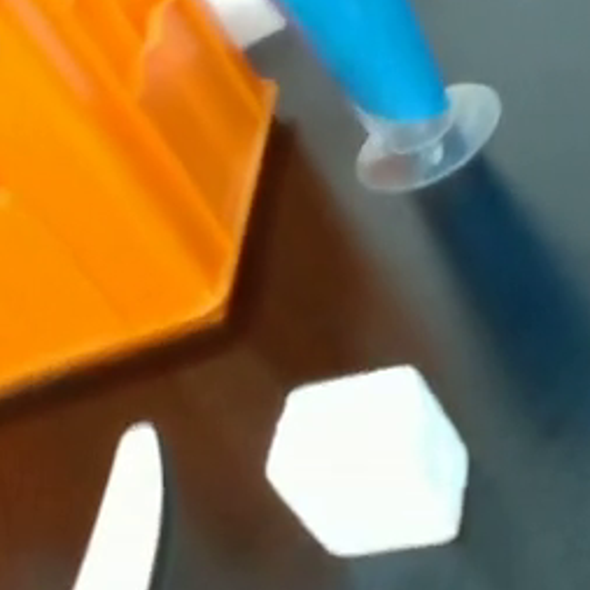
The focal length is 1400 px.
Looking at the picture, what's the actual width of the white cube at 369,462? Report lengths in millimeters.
It's about 50 mm across.
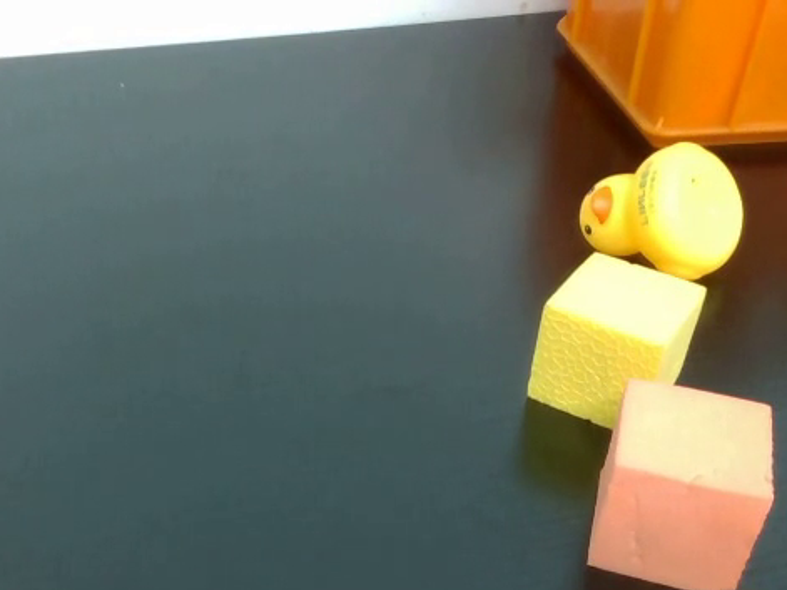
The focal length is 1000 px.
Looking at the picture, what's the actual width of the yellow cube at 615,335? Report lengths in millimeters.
It's about 43 mm across.
